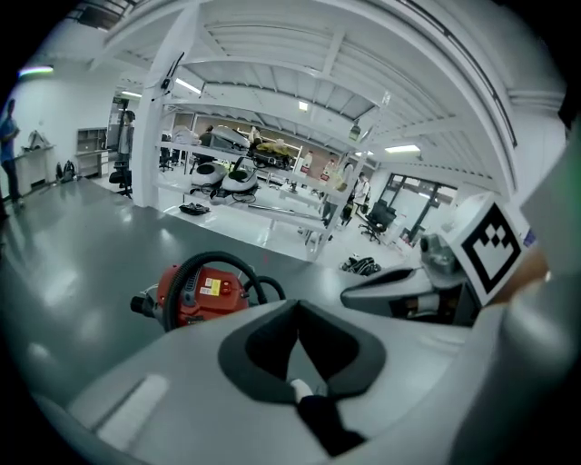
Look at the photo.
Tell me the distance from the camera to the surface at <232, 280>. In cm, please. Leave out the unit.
44.2
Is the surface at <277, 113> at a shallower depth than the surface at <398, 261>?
yes
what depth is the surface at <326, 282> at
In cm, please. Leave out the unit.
119.7
